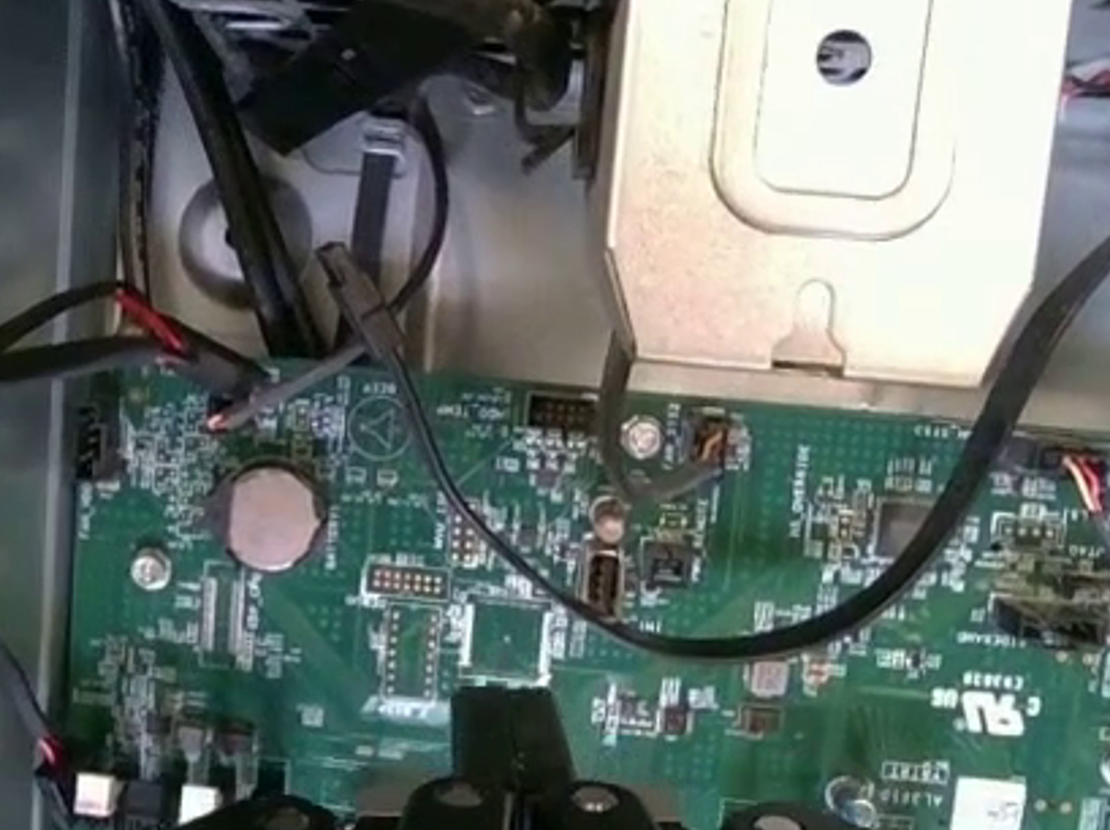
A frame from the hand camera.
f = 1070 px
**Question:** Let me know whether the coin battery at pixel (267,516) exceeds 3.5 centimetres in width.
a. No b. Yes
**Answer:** a

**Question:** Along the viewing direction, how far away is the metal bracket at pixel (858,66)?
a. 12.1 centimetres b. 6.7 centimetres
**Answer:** a

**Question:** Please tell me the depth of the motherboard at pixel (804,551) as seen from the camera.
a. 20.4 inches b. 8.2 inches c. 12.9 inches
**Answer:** b

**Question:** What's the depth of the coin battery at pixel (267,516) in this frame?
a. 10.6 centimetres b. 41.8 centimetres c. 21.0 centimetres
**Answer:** c

